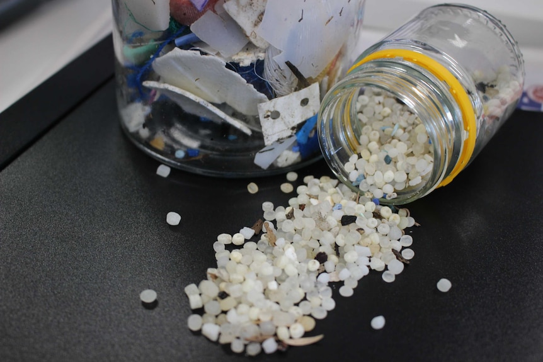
The yellow lid ring @ column 453, row 90 is how far from the camera?
A) 7.0 inches B) 4.5 inches C) 11.0 inches D) 17.1 inches
C
Quick one: depth of the small twig piece @ column 303, row 340?
A) 1.3 inches B) 2.6 inches C) 5.1 inches D) 10.0 inches
D
depth of the glass jar @ column 421, row 102
A) 7.0 inches B) 16.6 inches C) 4.6 inches D) 10.8 inches
D
If I'm looking through this camera, how far away is point column 46, row 170?
A) 12.3 inches B) 18.9 inches
A
Point column 512, row 180 is how far from the camera?
A) 25.8 inches B) 12.5 inches
B
How far away does the plastic fragment @ column 208, row 79 sit from the point where this was shot?
A) 5.9 inches B) 11.2 inches
B
